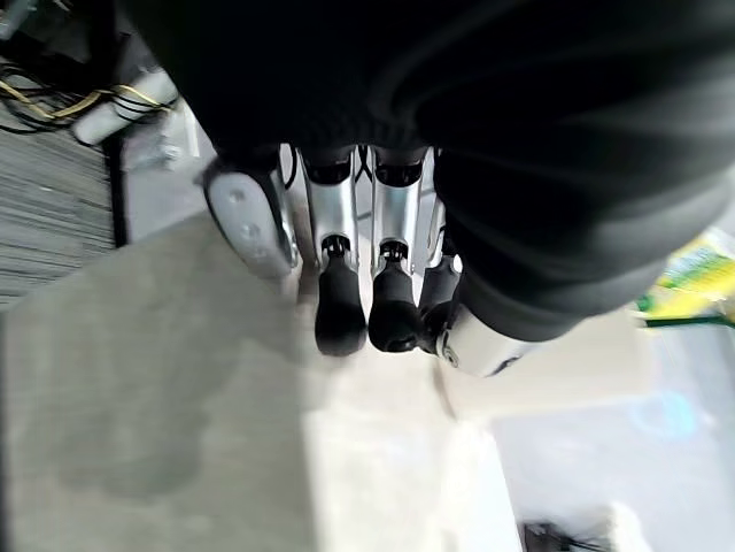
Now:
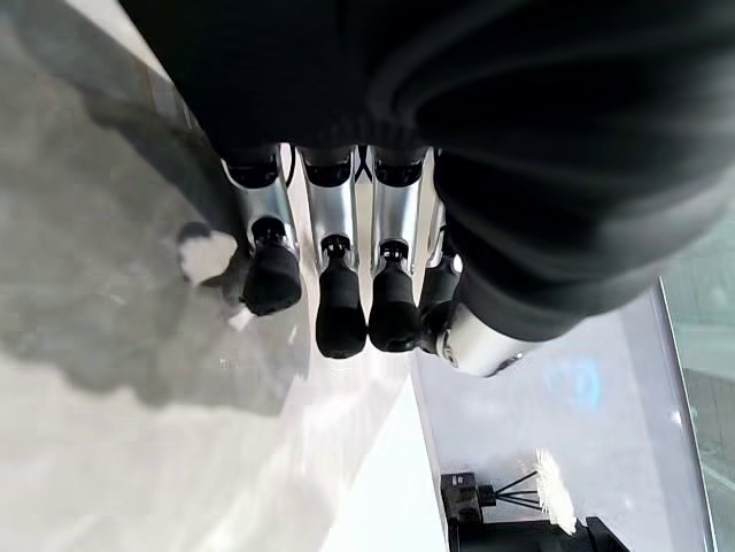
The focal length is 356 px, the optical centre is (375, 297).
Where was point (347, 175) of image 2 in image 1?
on the gripper
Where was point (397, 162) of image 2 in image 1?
on the gripper
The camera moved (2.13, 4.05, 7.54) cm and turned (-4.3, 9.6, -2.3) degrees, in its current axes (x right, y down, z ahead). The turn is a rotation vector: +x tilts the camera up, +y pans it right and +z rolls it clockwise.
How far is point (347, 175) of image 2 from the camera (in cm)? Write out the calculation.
Match in image 1: it moves with the camera, so can't triangulate
Depth by eye ≈ 12.3 cm
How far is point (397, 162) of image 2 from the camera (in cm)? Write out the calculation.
Match in image 1: it moves with the camera, so can't triangulate
Depth by eye ≈ 11.0 cm
